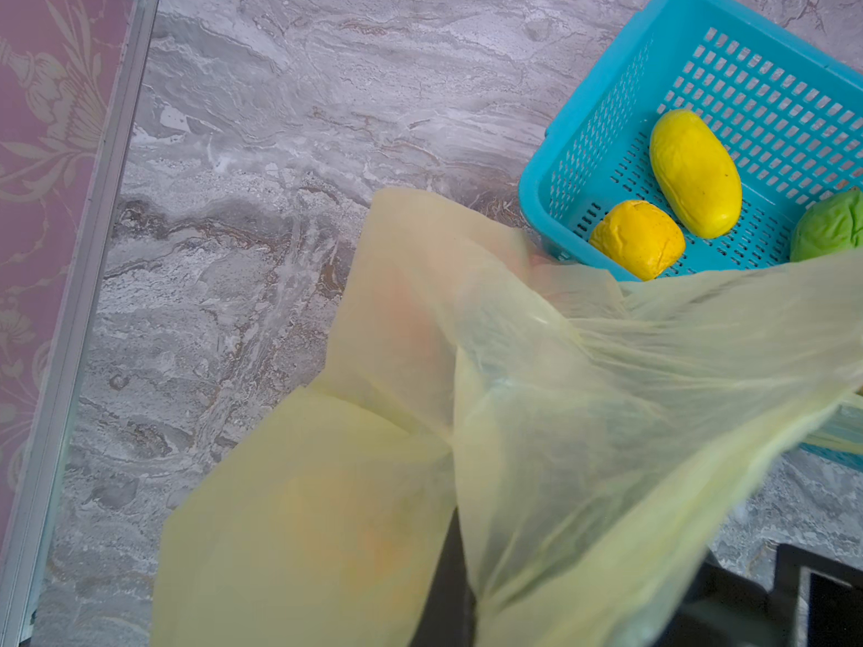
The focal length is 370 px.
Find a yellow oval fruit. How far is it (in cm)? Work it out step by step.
Position in the image: (695, 169)
Opposite edges: (662, 115), (729, 230)
Apparent span = sqrt((729 - 662)^2 + (230 - 115)^2) = 133 px
True span ≈ 11.8 cm
Depth = focal length * true span / apparent span = 370 * 11.8 / 133 = 32.8 cm
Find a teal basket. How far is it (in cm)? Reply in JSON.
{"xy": [817, 132], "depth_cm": 32.2}
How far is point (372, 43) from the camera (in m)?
0.402
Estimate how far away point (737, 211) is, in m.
0.322
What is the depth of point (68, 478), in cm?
27.7
